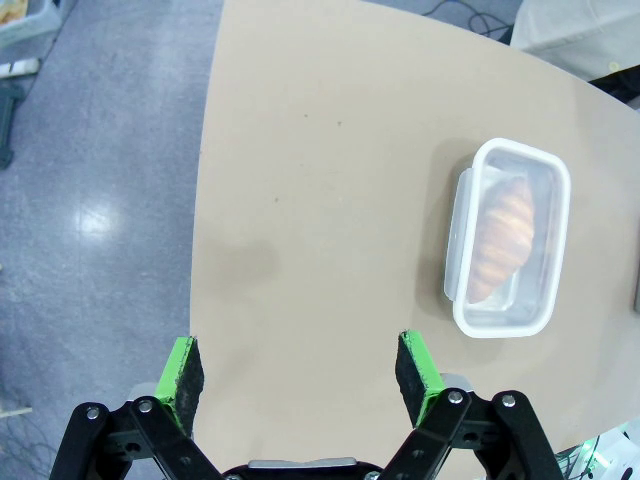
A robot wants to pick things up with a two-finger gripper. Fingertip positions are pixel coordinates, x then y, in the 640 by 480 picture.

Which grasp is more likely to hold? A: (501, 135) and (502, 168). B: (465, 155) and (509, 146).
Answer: A

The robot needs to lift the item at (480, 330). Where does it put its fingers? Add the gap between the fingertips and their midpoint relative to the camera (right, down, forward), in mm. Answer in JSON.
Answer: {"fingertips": [[519, 171], [522, 141]], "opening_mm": 36, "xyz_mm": [231, -102, 364]}

